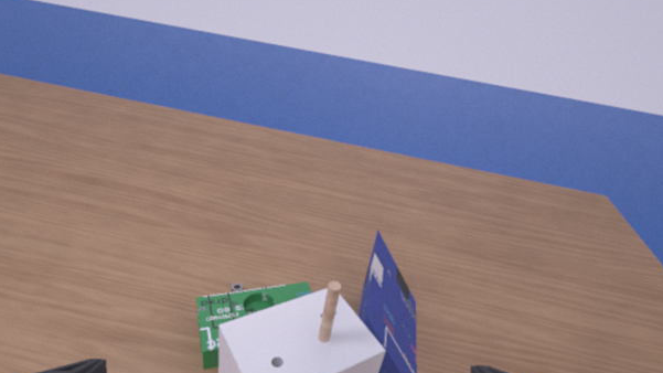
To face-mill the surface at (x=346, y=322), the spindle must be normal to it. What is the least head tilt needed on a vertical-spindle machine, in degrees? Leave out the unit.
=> 0
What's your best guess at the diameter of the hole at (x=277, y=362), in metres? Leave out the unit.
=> 0.007
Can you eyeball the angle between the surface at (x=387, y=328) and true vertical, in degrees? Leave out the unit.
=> 36
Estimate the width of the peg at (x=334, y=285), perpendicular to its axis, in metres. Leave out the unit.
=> 0.008
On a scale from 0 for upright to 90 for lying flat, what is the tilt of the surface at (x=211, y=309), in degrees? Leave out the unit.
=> 90
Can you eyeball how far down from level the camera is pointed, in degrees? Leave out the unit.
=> 30
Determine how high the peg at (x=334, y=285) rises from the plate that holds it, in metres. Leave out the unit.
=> 0.045
